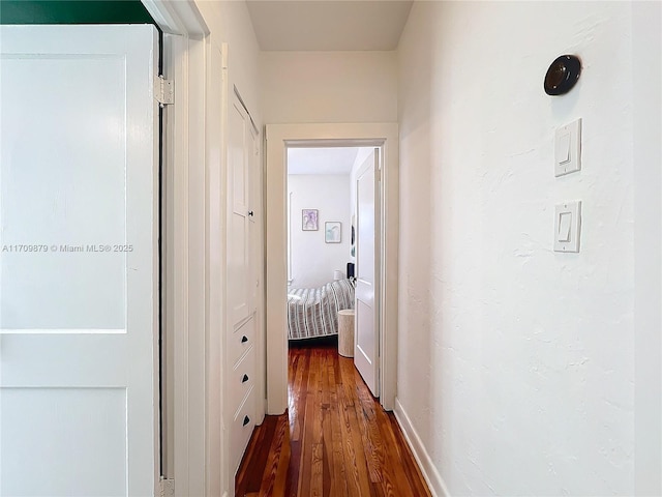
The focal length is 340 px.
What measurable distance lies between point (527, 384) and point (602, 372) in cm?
28

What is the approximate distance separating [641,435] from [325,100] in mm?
2425

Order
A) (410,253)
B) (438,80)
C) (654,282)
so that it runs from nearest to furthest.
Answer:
(654,282), (438,80), (410,253)

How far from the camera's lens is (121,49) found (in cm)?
123

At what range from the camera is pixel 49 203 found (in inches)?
47.8

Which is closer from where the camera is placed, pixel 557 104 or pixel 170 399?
pixel 557 104

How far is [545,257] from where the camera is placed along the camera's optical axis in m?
0.90

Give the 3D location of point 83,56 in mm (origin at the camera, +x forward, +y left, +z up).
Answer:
(1219, 877, 679)

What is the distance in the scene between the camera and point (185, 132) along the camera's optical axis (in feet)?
4.20

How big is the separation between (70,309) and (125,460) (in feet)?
1.90

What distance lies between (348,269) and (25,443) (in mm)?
4510

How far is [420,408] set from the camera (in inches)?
75.9

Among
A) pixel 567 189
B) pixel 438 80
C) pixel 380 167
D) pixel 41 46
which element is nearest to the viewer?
pixel 567 189

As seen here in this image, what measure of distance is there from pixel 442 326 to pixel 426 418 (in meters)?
0.57

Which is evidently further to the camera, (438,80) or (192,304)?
(438,80)

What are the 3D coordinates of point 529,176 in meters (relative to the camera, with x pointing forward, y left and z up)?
(0.96, -0.55, 0.20)

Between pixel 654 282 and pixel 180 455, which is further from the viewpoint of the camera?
pixel 180 455

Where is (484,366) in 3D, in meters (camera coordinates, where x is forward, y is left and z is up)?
(1.22, -0.54, -0.42)

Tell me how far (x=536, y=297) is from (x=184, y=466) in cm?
136

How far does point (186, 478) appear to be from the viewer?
130 centimetres

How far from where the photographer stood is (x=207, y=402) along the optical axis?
1.32 m

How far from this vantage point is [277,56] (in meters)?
2.49

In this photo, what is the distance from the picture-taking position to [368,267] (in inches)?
116
